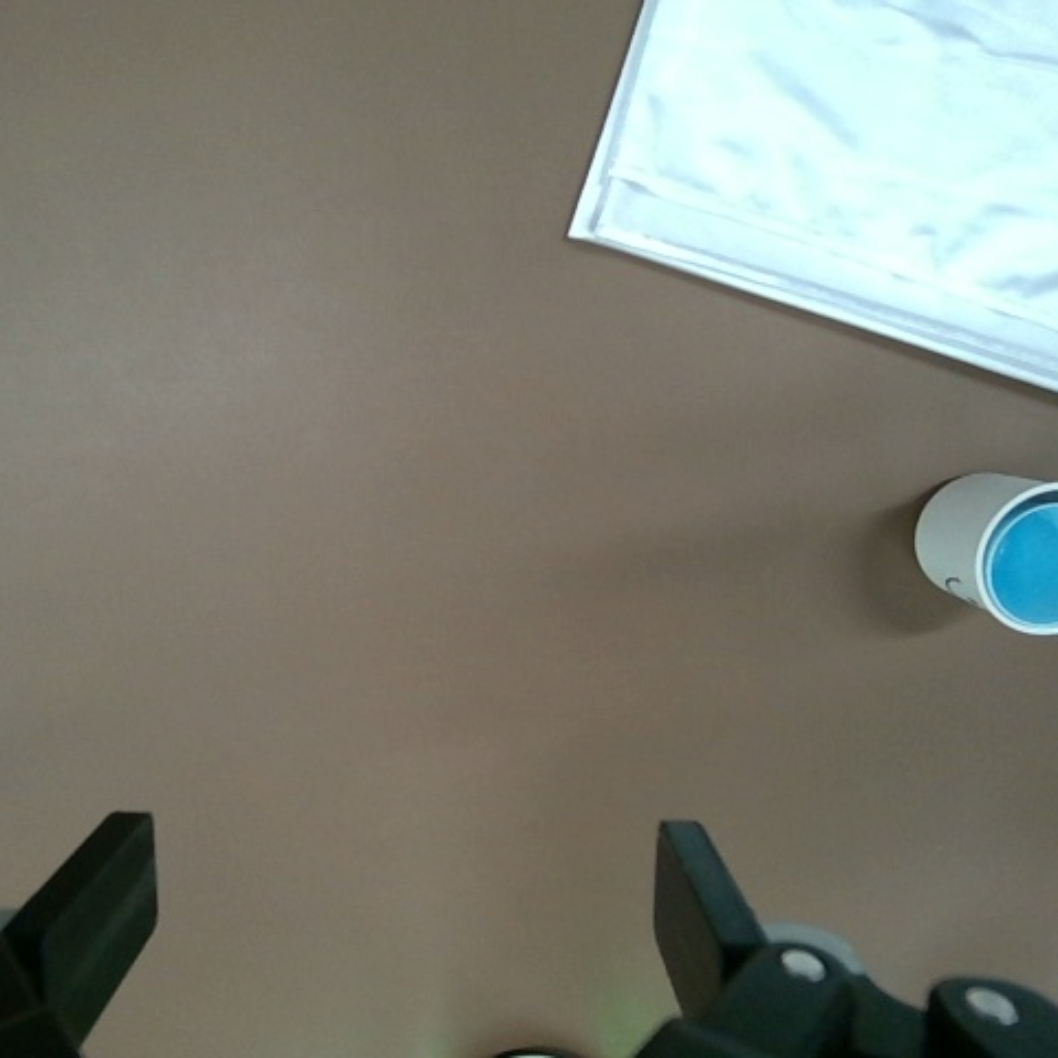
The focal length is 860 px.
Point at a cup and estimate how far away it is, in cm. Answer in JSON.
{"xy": [1034, 552], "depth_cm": 55.8}
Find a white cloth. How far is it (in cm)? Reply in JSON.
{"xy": [926, 175], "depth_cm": 55.1}
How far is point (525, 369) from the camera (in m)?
0.58
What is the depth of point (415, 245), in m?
0.57
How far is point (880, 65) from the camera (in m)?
0.54
